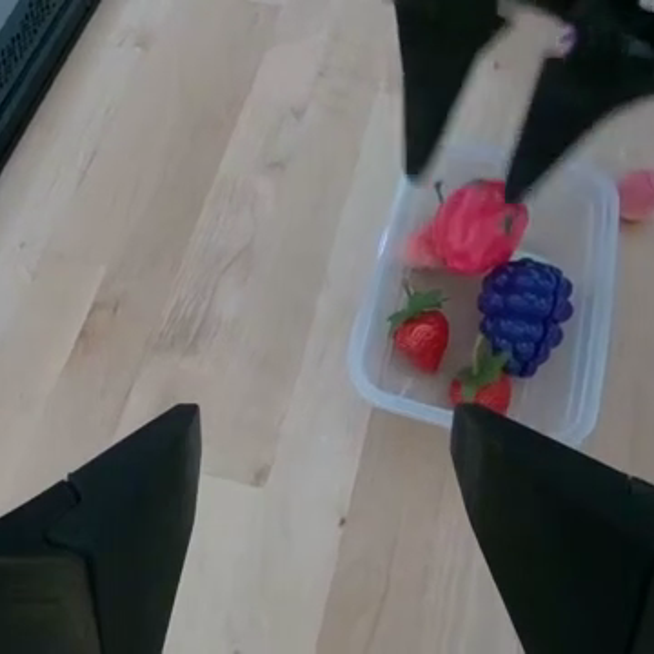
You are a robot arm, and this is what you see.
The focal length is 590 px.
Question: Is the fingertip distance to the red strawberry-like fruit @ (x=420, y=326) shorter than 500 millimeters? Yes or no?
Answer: Yes

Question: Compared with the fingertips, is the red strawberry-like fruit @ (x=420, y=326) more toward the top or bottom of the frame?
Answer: Top

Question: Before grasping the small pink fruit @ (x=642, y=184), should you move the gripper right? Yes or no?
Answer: Yes

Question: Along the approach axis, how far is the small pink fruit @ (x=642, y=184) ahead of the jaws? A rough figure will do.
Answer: ~0.27 meters

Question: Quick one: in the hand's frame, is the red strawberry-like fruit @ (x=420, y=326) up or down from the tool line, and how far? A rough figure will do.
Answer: 0.05 meters down

